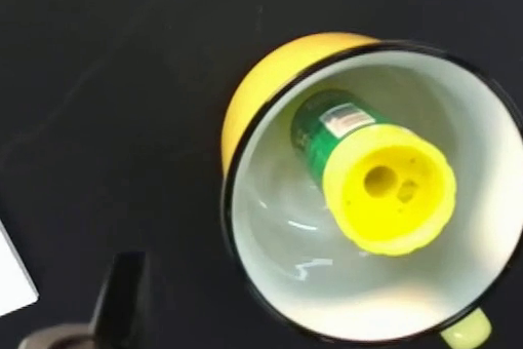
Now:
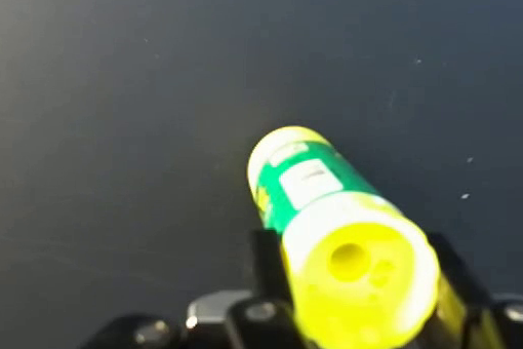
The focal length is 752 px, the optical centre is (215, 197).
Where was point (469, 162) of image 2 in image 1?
out of view
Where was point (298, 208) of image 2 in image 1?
moved
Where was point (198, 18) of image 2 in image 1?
out of view
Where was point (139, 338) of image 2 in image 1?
on the gripper
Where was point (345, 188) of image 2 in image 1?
moved
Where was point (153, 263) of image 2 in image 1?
out of view
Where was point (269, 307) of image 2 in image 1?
on the gripper
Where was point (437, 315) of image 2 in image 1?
on the gripper
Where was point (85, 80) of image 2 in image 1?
out of view
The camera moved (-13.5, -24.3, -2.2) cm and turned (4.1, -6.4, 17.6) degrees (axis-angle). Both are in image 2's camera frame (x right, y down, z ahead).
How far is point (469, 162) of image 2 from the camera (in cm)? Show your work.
Same point in image 1: out of view, so can't triangulate
Estimated depth ~ 26.8 cm
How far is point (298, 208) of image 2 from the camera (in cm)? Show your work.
Same point in image 1: it moved, so can't triangulate
Estimated depth ~ 17.1 cm
